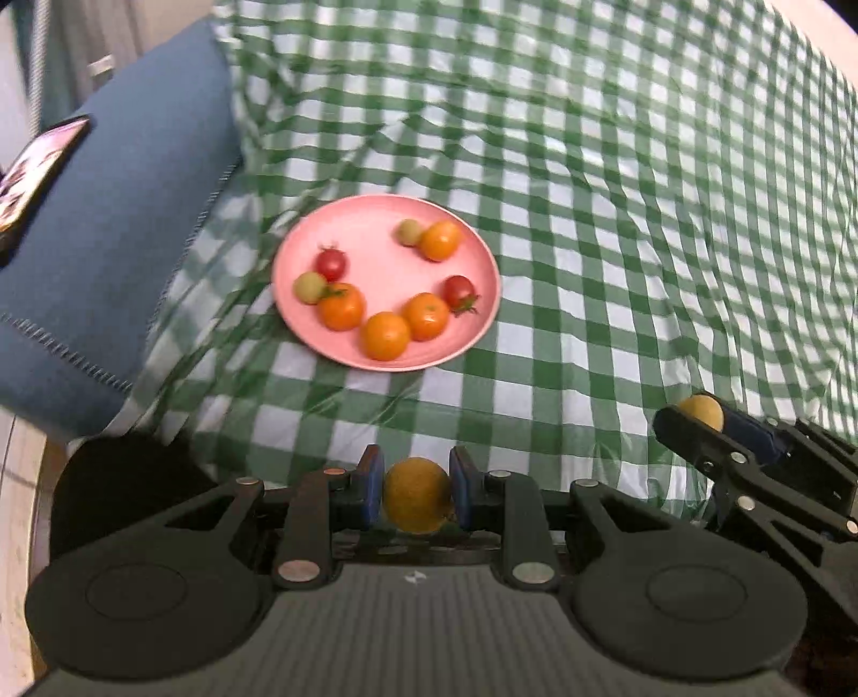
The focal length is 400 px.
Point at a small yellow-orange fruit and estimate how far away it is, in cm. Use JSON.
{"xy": [418, 502], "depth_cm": 12.5}
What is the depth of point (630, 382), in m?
0.34
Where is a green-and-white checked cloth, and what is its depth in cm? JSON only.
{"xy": [616, 215], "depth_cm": 45.3}
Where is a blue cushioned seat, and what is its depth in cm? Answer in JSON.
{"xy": [107, 224], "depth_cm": 20.6}
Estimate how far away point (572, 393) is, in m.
0.33
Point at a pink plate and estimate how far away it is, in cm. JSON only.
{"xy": [376, 264], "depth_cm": 36.4}
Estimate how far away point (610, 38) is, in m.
0.43
